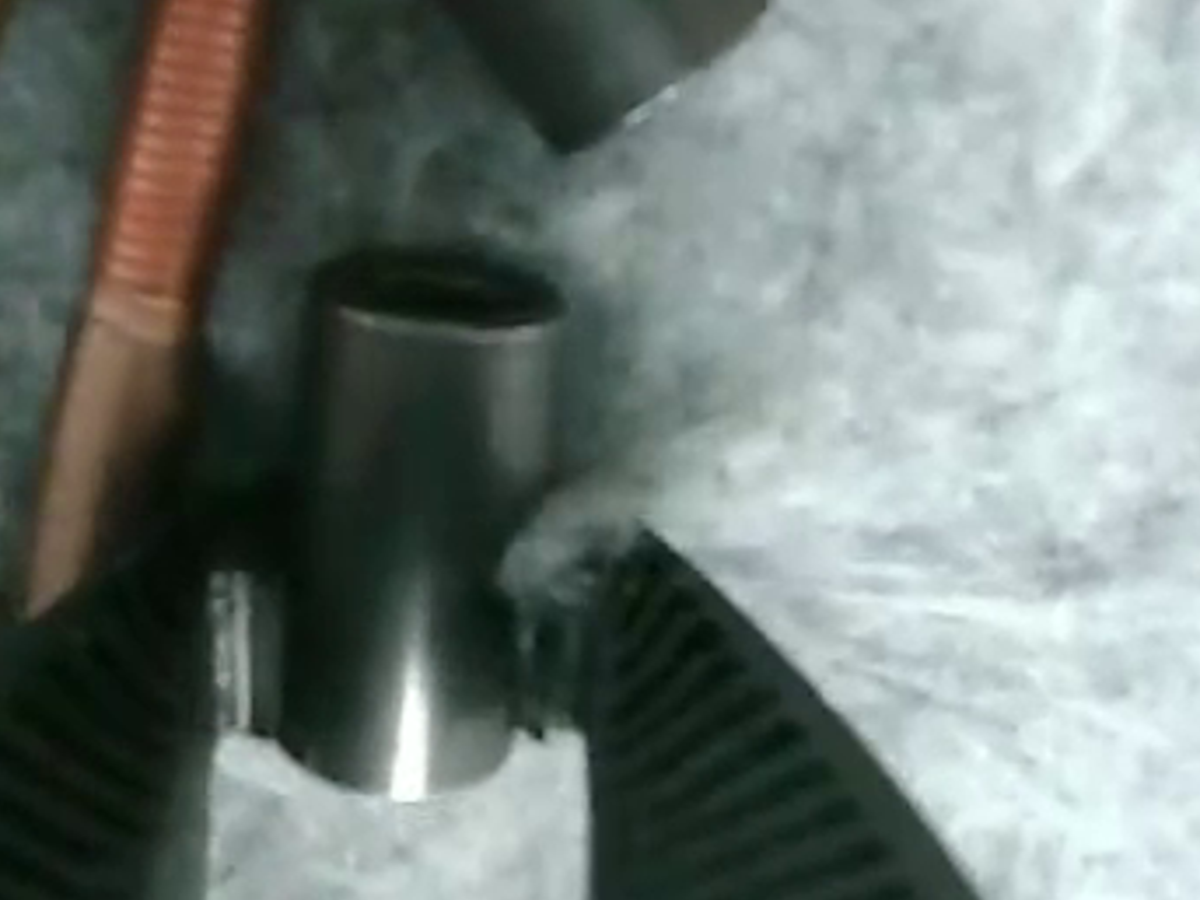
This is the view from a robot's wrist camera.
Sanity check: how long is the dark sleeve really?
It's 1.5 in long.
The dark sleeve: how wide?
0.7 in or so.
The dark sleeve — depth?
Roughly 4.1 in.
